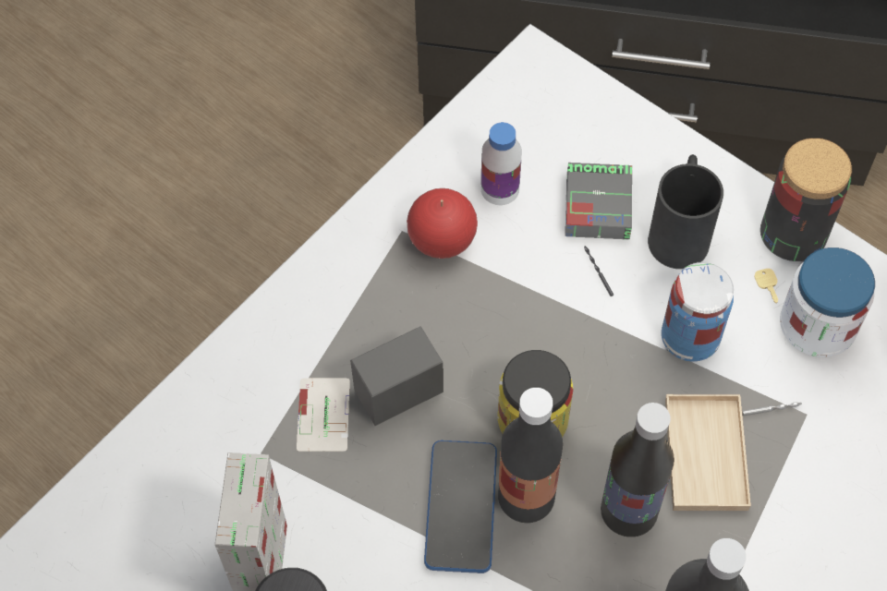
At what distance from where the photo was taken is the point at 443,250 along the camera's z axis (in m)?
1.735

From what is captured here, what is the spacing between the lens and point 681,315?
1.636 m

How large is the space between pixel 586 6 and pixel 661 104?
0.286m

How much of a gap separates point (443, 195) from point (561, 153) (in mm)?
188

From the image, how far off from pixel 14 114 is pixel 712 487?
1869 mm

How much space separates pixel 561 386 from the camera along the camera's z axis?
5.220 ft

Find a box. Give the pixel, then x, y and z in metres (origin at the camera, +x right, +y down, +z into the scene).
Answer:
(249, 522), at (-0.177, 0.207, 1.430)

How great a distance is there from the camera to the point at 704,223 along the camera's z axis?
1.692m

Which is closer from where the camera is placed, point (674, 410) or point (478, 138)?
point (674, 410)

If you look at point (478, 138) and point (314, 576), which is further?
point (478, 138)

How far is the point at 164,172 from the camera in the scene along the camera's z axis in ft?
9.733

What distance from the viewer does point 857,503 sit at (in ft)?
5.359

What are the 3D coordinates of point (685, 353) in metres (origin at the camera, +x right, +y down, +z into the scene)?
(0.262, 0.063, 1.694)

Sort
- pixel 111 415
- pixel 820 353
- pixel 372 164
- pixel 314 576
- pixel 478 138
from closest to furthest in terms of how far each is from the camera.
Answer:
1. pixel 314 576
2. pixel 820 353
3. pixel 478 138
4. pixel 111 415
5. pixel 372 164

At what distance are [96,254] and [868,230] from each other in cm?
142.4

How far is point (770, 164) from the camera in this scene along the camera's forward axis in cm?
291.2

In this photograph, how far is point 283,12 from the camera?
3151mm

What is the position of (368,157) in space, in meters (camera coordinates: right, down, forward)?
(-0.143, -0.263, 2.980)
